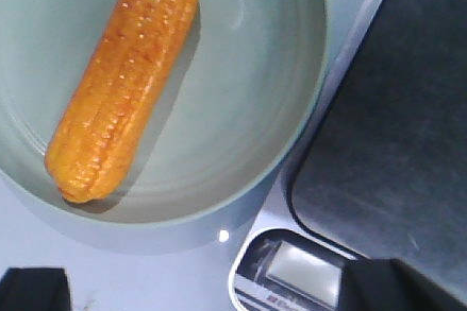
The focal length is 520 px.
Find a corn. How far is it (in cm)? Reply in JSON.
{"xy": [96, 139], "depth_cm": 25.2}
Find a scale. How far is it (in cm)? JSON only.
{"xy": [409, 167], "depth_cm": 23.8}
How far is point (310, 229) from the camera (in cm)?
24.7
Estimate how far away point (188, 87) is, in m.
0.280
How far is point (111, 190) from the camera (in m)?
0.268
